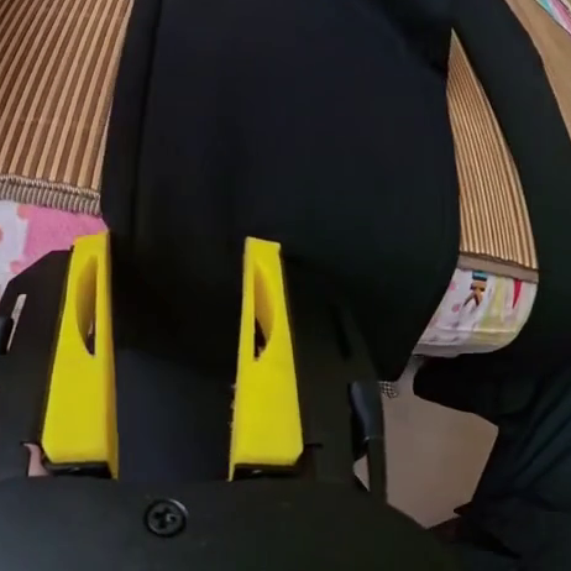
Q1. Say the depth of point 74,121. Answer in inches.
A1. Approx. 6.5 inches

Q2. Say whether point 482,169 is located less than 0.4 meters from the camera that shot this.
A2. Yes

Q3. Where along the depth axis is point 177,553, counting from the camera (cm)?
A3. Approx. 4.4 centimeters

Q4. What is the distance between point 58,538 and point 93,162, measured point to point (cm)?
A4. Approx. 18.5 centimeters

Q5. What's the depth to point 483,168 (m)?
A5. Approx. 0.298 meters

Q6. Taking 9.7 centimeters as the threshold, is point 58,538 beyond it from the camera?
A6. No

